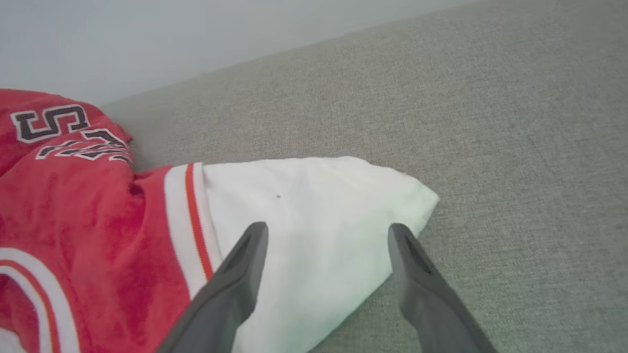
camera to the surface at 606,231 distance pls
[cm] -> 12.2 cm
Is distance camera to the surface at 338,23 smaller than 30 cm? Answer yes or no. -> No
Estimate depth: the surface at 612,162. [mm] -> 139 mm
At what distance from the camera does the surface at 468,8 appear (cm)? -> 27.0 cm
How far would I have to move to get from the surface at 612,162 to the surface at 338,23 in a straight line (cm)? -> 42.7 cm
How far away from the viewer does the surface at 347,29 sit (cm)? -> 48.5 cm
